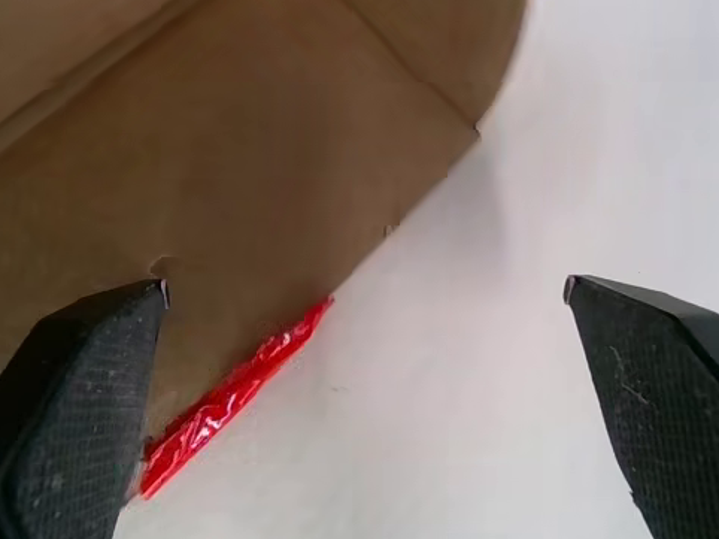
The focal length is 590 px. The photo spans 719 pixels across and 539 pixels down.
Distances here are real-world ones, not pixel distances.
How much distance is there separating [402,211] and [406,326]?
0.084ft

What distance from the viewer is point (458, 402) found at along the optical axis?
12.9 centimetres

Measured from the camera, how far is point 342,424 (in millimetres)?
122

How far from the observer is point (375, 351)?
12.5cm

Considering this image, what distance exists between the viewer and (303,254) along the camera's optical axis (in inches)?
4.85

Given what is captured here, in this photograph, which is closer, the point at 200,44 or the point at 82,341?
the point at 82,341

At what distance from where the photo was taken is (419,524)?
0.405 ft

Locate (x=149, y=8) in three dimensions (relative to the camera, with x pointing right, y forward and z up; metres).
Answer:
(-0.044, 0.120, 0.055)

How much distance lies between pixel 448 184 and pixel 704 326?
2.85 inches

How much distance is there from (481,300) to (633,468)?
0.188ft

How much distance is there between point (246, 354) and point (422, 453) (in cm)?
4.3

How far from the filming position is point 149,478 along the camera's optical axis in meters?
0.11

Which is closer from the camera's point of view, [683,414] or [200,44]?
[683,414]

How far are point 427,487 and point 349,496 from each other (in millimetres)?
17

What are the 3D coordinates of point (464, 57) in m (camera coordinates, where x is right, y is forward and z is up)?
(0.025, 0.141, 0.051)

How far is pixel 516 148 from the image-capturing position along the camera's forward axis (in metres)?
0.14

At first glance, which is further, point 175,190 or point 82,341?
point 175,190

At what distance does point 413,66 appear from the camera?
0.458 feet

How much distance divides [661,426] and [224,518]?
0.257 feet

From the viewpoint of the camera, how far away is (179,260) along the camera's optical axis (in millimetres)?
113

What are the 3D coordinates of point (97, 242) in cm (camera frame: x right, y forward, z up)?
(-5.0, 11.0, 0.5)
